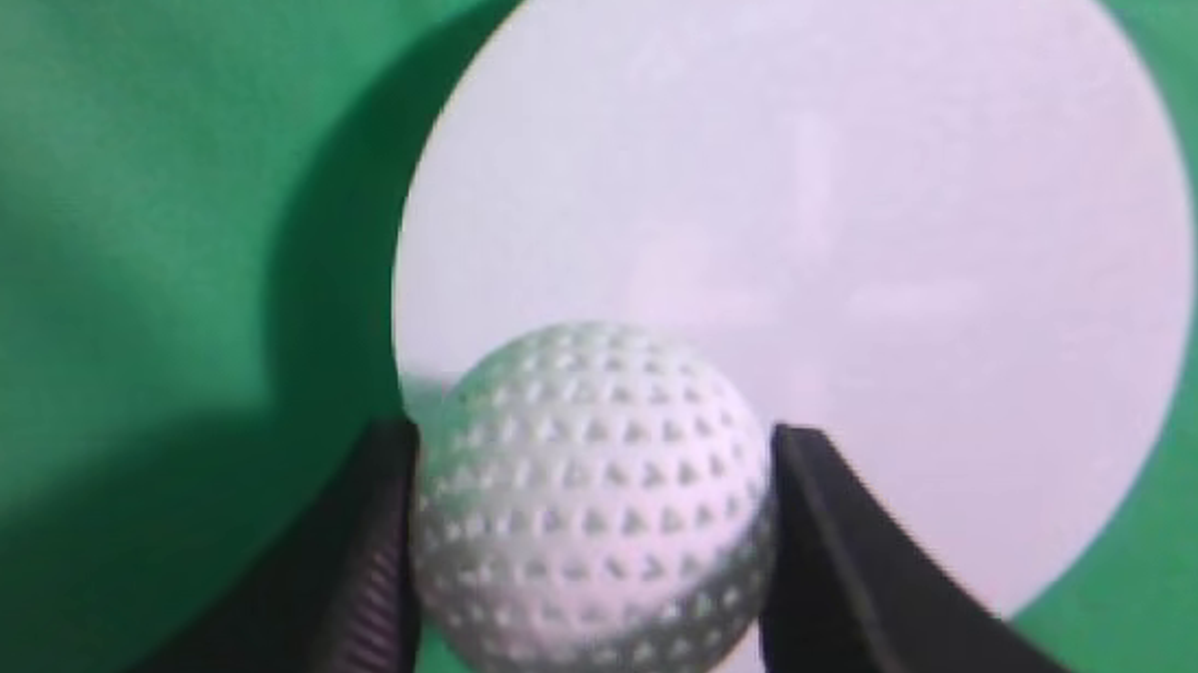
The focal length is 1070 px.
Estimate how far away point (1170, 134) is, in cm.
16.1
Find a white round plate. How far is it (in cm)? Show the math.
Location: (812, 130)
Opposite edges: (460, 84), (1187, 329)
Size in pixels = sqrt((1187 - 460)^2 + (329 - 84)^2) = 767 px
Real size: about 11.6 cm
Depth = focal length * real size / size in pixels = 1070 * 11.6 / 767 = 16.2 cm
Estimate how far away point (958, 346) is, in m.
0.163
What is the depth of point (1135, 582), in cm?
17.1
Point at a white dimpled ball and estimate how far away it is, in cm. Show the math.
Location: (593, 534)
Opposite edges: (412, 517), (772, 517)
Size in pixels = 772 - 412 = 360 px
Real size: about 3.4 cm
Depth = focal length * real size / size in pixels = 1070 * 3.4 / 360 = 10.1 cm
